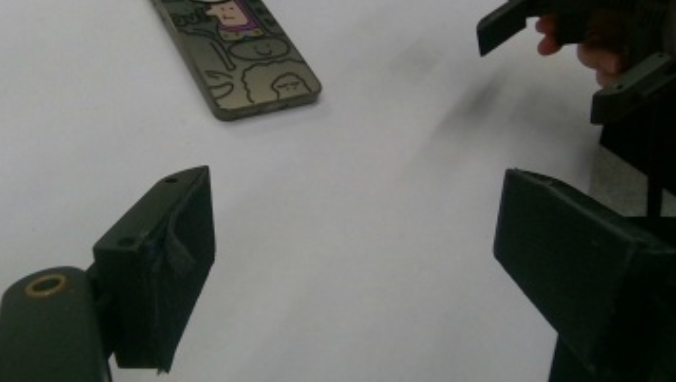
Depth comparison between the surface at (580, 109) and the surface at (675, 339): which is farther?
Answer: surface at (580, 109)
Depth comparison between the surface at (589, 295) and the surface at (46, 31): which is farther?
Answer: surface at (46, 31)
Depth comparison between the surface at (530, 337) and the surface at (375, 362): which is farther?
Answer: surface at (530, 337)
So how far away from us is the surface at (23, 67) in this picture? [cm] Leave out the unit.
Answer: 23.0
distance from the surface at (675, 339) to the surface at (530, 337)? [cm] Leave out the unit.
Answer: 19.4
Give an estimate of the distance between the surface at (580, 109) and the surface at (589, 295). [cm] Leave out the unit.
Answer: 37.6
